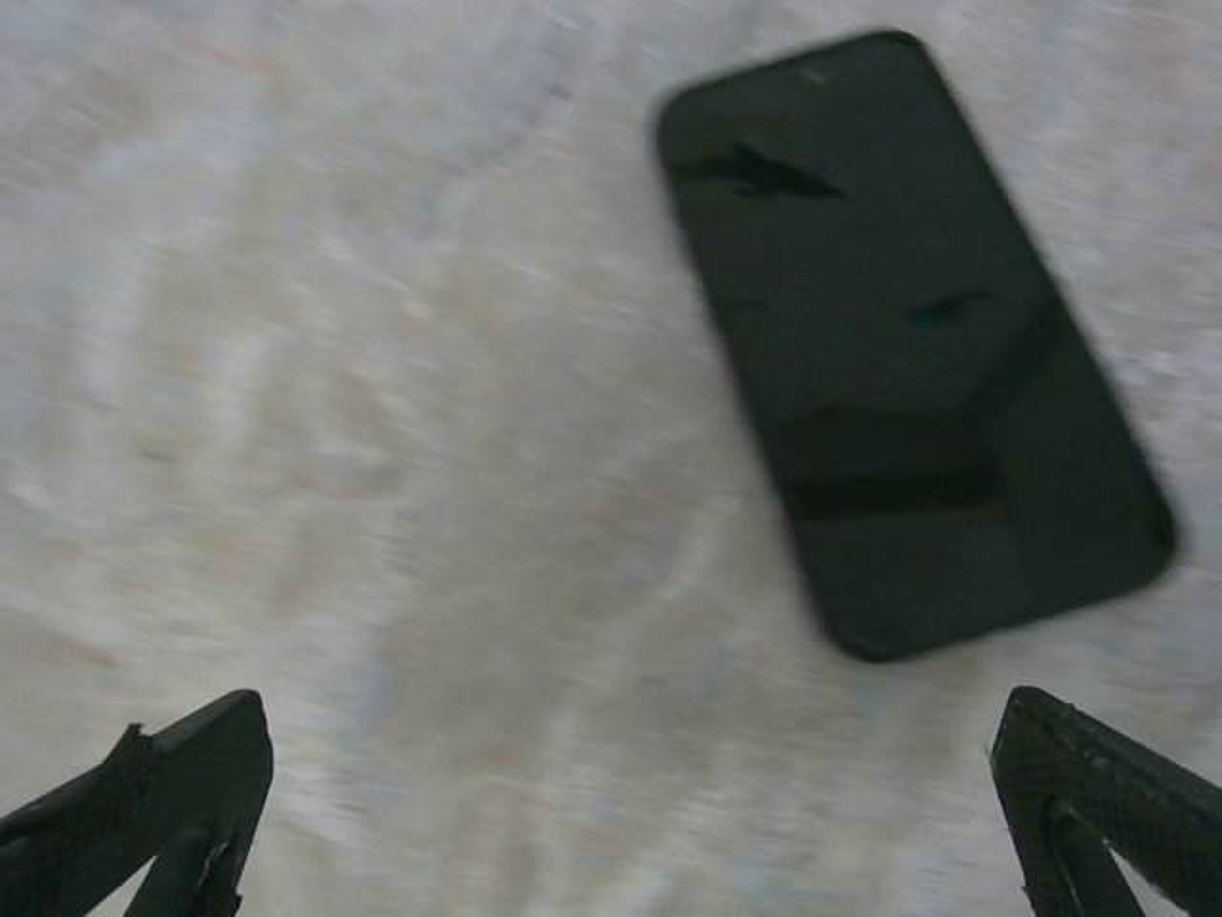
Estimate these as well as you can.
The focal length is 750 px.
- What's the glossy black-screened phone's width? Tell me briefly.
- 73 mm wide.
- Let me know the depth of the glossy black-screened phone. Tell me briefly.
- Approximately 150 mm.
